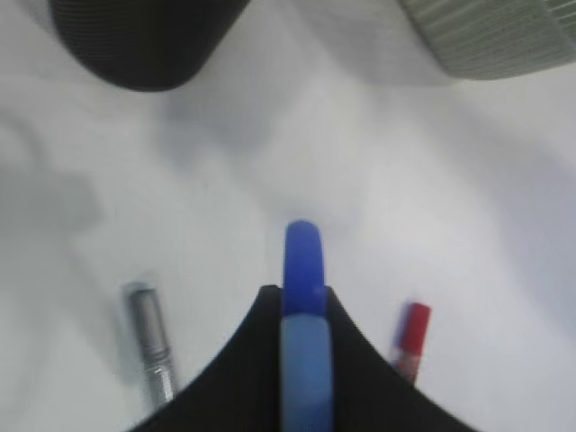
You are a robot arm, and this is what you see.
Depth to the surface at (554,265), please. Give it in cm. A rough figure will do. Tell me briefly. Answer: It's 36 cm away.
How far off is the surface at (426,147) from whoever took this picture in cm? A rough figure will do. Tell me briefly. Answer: It's about 31 cm away.
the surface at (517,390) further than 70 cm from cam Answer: No.
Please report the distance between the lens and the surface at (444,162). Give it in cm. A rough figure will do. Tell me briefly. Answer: The camera is 32 cm from the surface at (444,162).
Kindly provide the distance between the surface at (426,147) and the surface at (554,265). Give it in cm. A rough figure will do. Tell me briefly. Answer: 16 cm
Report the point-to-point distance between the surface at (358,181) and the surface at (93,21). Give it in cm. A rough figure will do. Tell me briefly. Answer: Best guess: 17 cm.
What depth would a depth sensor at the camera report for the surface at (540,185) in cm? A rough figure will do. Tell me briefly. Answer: Close to 37 cm.
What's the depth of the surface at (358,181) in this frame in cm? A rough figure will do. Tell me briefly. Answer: The depth is 29 cm.
